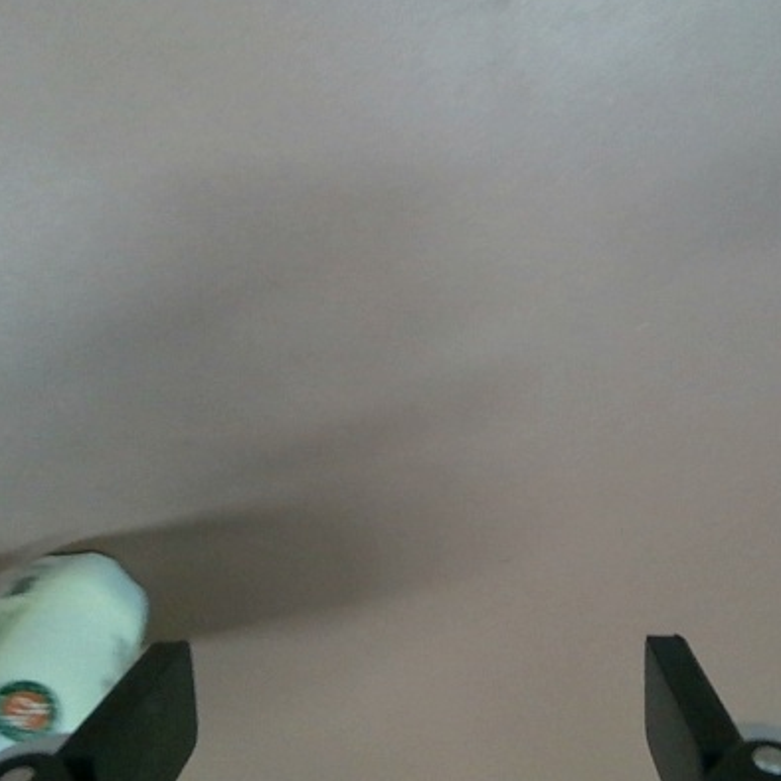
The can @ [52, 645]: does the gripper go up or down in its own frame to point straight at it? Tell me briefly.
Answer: Move down.
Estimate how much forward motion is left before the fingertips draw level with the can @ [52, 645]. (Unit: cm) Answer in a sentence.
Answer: Moving straight along its axis, the tool tip reaches the level of the can @ [52, 645] after 17 centimetres.
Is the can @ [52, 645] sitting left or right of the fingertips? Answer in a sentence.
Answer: From the hand's current position, the can @ [52, 645] is to the left.
